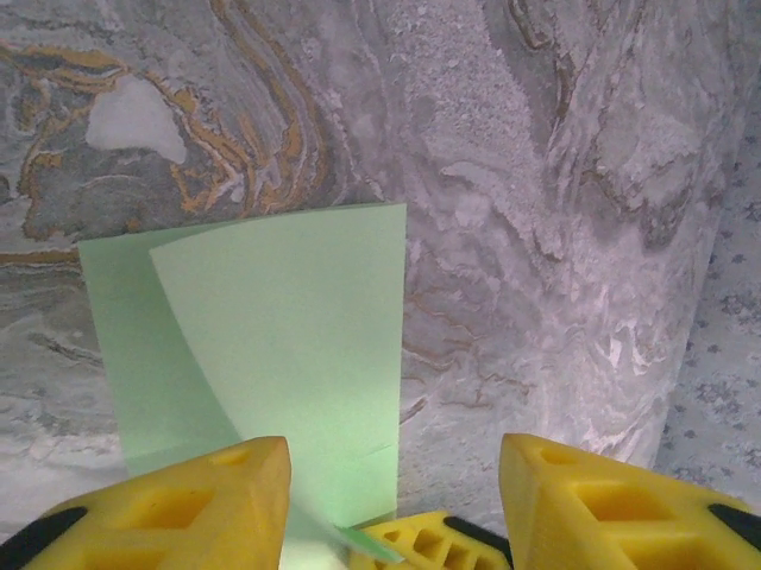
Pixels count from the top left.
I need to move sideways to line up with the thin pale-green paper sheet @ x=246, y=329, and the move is 4.4 cm to the left.
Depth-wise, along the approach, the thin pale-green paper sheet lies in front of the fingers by 5.1 cm.
